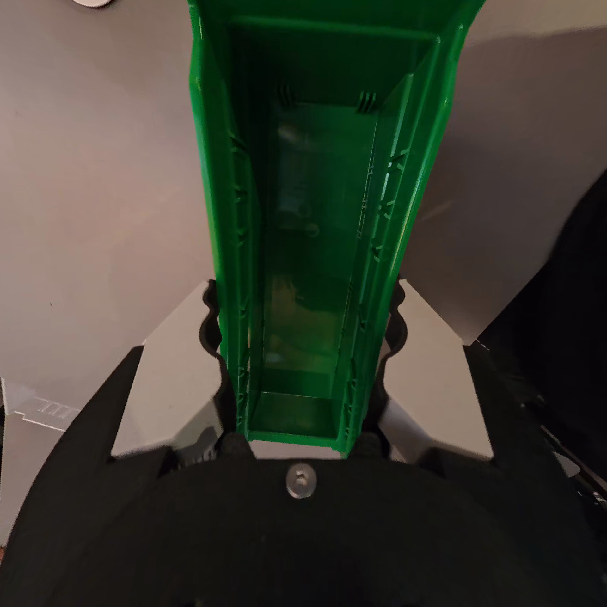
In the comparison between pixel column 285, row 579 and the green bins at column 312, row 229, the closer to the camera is pixel column 285, row 579.
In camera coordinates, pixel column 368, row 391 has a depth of 6in.
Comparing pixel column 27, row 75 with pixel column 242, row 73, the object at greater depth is pixel column 27, row 75.
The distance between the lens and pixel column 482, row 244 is 10in.
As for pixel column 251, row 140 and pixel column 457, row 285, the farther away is pixel column 457, row 285.
